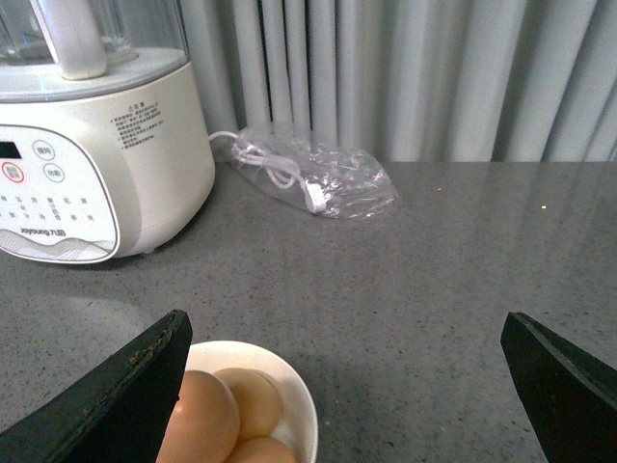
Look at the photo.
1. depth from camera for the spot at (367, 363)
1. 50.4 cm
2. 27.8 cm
2
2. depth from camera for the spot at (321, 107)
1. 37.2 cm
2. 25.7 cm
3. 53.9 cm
3
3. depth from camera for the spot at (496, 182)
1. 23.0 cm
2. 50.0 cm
2
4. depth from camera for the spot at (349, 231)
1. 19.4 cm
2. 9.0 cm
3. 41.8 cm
3
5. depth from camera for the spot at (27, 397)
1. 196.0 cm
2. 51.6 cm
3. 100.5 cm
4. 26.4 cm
4
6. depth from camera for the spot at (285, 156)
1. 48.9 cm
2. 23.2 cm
1
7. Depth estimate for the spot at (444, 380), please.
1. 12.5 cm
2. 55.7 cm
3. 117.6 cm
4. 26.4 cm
4
